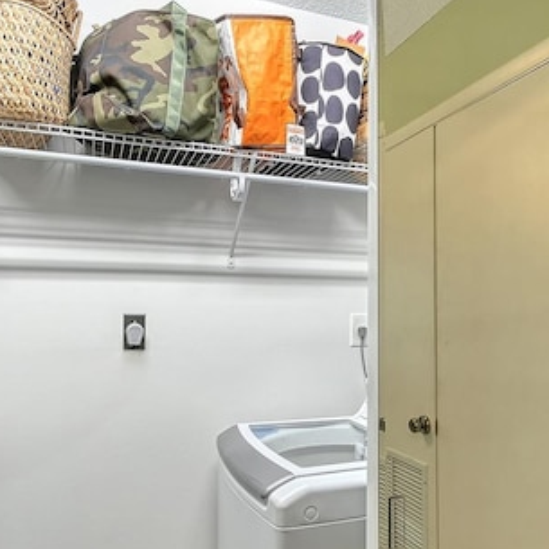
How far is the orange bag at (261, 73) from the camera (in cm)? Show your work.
Opposite edges: (256, 15), (256, 149)
Actual size ≈ 39.3 cm
Size in the image = 149 − 15 = 134 px
Focal length ≈ 510 px
Distance from the camera = focal length × actual size ÷ size in the image = 510 × 39.3 ÷ 134 = 149.6 cm
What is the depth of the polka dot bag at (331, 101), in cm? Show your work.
Opposite edges: (332, 42), (328, 157)
Actual size ≈ 34.8 cm
Size in the image = √((332 − 328)² + (157 − 42)²) = 115 px
Distance from the camera = focal length × actual size ÷ size in the image = 510 × 34.8 ÷ 115 = 154.3 cm
